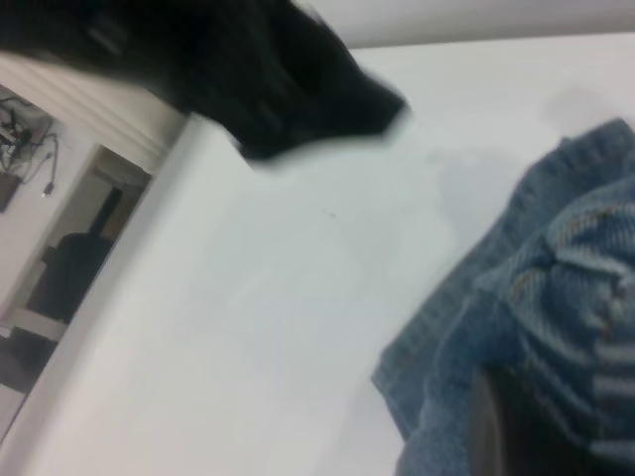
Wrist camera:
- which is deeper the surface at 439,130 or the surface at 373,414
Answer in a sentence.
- I'd go with the surface at 439,130.
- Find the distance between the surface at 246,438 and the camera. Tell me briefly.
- About 44.7 cm.
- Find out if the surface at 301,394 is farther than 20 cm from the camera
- yes
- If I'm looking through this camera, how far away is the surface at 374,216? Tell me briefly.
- Somewhere near 46.4 cm.
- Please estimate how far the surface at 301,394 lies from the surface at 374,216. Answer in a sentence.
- I get 14.4 cm.
